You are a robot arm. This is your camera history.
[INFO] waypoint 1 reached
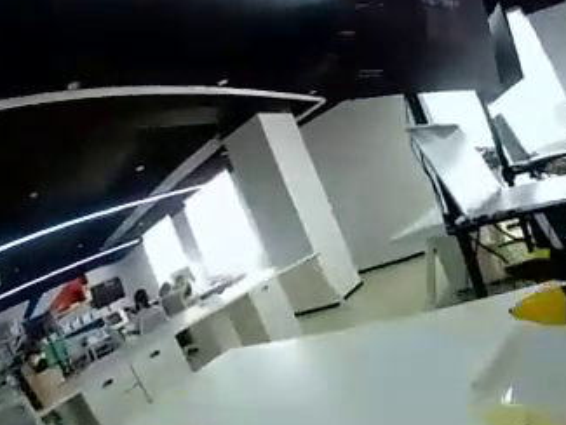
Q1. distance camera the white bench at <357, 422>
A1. roughly 0.44 m

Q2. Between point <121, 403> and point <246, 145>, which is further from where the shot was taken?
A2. point <246, 145>

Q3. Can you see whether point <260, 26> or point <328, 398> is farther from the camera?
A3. point <260, 26>

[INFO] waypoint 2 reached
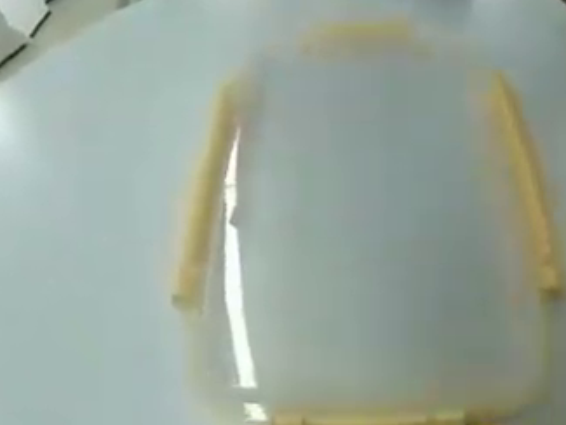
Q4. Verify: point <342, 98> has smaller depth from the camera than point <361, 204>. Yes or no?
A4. no

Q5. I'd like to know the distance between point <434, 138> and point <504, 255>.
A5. roughly 0.07 m

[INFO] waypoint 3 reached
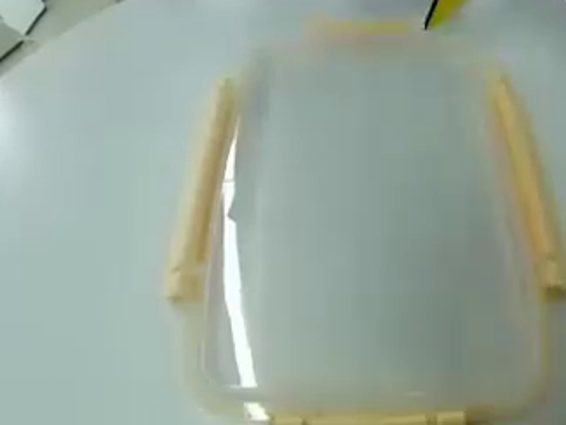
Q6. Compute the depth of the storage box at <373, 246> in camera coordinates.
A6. roughly 0.14 m

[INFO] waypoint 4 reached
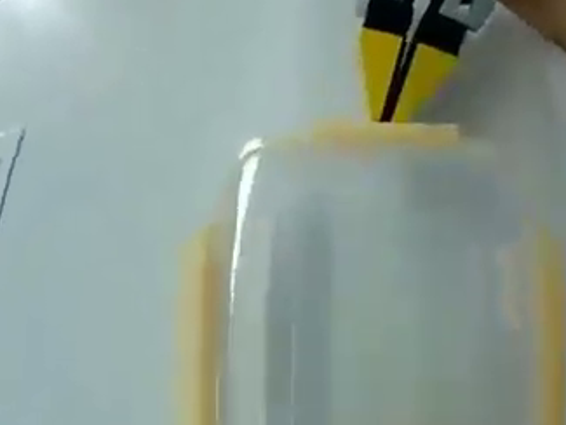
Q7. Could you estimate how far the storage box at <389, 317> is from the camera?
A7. roughly 0.19 m

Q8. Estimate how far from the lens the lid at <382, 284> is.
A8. roughly 0.20 m

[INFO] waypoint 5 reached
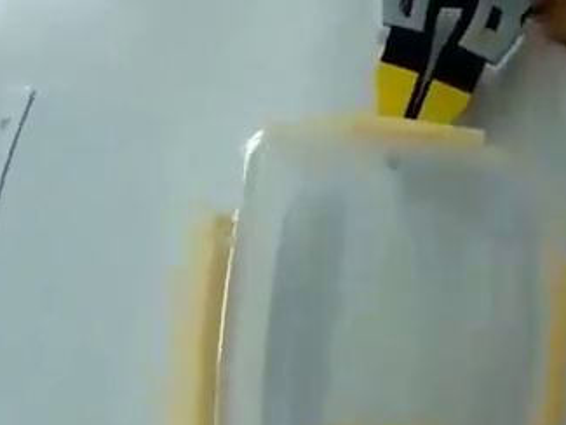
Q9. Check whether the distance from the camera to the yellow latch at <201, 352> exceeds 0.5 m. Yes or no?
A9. no

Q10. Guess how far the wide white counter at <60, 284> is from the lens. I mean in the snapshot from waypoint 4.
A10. roughly 0.25 m

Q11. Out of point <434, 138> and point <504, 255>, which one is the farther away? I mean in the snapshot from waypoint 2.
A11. point <434, 138>

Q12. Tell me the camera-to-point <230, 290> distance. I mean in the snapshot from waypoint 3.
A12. roughly 0.15 m

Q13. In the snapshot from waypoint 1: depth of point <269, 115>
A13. roughly 4.61 m

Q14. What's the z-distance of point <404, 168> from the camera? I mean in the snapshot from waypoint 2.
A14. roughly 0.16 m

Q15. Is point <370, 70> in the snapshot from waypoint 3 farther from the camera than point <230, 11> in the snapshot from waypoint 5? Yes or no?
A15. no

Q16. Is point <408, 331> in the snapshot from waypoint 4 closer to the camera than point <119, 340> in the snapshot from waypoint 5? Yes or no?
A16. yes

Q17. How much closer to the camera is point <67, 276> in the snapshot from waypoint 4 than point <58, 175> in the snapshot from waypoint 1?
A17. 3.21 m

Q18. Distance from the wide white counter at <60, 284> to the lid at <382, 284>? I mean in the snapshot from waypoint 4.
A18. roughly 0.24 m

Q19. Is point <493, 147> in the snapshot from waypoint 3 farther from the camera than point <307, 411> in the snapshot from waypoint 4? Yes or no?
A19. no

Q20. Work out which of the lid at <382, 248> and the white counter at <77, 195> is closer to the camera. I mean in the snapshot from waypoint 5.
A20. the lid

